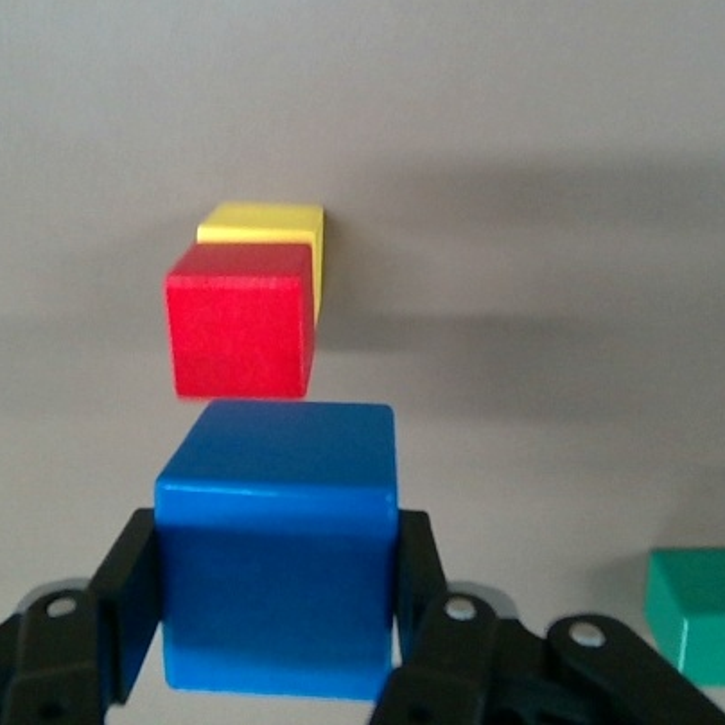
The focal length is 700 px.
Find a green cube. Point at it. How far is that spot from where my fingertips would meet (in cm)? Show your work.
Where the fingertips would meet: at (285, 550), depth: about 16.4 cm
Green cube: at (716, 616), depth: about 33.5 cm
Ahead = object depth - fingertip depth = 33.5 - 16.4 = 17.1 cm
Right of the fingertips: about 19.9 cm
Down from the fingertips: about 9.6 cm
Straight-line distance = sqrt(ahead^2 + right^2 + down^2) = sqrt(17.1^2 + 19.9^2 + 9.6^2) = 27.9 cm
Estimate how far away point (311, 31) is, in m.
0.30
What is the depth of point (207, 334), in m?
0.23
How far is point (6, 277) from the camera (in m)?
0.34
